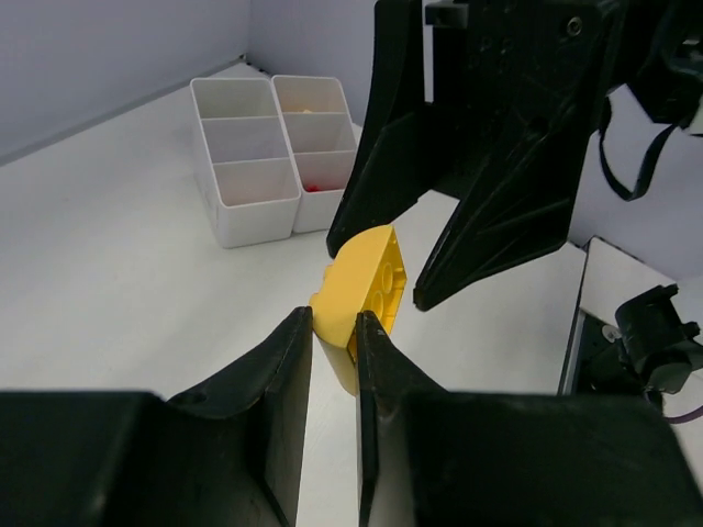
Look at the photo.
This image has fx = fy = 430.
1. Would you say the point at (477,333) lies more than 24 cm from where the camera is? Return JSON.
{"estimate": true}
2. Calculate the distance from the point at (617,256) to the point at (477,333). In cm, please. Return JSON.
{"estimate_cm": 35.0}
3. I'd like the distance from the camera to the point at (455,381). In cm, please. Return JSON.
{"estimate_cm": 47.8}
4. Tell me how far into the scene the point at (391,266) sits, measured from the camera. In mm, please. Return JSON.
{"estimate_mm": 166}
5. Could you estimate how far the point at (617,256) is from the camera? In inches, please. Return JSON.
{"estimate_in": 27.6}
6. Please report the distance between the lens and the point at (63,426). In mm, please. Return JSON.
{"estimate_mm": 33}
